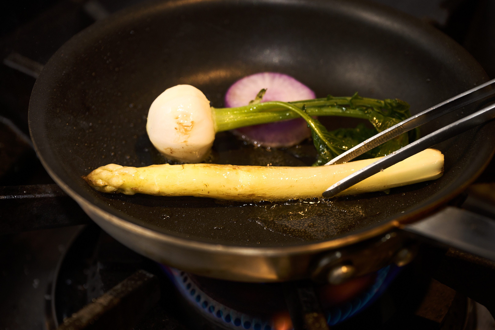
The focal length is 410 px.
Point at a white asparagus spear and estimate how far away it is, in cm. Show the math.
Pixel: (260, 178)
Endpoints: (89, 183), (443, 171)
Apparent size = sqrt((443 - 89)^2 + (183 - 171)^2) = 354 px
Physical size: about 17.5 cm
Distance from the camera = focal length * physical size / apparent size = 410 * 17.5 / 354 = 20.3 cm
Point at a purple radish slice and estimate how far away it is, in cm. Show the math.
Pixel: (272, 94)
Endpoints: (247, 76), (295, 143)
Apparent size = sqrt((295 - 247)^2 + (143 - 76)^2) = 82 px
Physical size: about 5.3 cm
Distance from the camera = focal length * physical size / apparent size = 410 * 5.3 / 82 = 26.5 cm
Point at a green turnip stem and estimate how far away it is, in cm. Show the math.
Pixel: (272, 114)
Endpoints: (215, 116), (365, 114)
Apparent size = sqrt((365 - 215)^2 + (116 - 114)^2) = 150 px
Physical size: about 8.7 cm
Distance from the camera = focal length * physical size / apparent size = 410 * 8.7 / 150 = 23.8 cm
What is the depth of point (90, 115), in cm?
23.3
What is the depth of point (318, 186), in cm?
20.7
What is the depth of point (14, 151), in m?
0.277
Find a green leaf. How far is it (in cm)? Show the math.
Pixel: (361, 131)
Endpoints: (314, 142), (410, 114)
Apparent size = sqrt((410 - 314)^2 + (142 - 114)^2) = 100 px
Physical size: about 5.6 cm
Distance from the camera = focal length * physical size / apparent size = 410 * 5.6 / 100 = 23.0 cm
